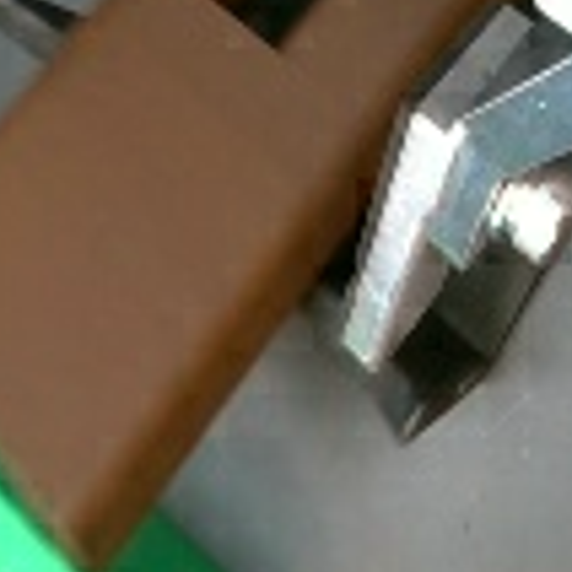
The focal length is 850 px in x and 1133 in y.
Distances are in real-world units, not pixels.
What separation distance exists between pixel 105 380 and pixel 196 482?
0.372 ft

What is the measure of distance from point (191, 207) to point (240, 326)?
18mm

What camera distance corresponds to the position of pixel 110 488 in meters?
0.133

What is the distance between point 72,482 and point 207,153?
0.050m

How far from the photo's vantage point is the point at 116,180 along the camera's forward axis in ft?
0.493

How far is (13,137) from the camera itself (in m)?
0.154

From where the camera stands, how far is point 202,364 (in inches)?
5.54

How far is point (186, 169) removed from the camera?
15.1 centimetres

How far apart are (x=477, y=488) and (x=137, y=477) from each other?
0.355ft

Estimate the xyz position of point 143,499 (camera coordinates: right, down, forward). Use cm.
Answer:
(-2.4, 2.7, 14.1)

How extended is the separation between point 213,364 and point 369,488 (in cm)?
9.7

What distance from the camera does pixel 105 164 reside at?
151 mm

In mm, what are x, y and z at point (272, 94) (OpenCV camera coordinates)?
(-3, -26, 156)

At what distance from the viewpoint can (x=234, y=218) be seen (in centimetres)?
14.8

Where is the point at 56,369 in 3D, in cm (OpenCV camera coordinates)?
(-3.8, 1.1, 13.8)

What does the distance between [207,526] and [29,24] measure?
0.392 feet

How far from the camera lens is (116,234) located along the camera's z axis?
0.480 feet

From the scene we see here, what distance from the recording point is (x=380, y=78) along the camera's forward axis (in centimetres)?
15.7
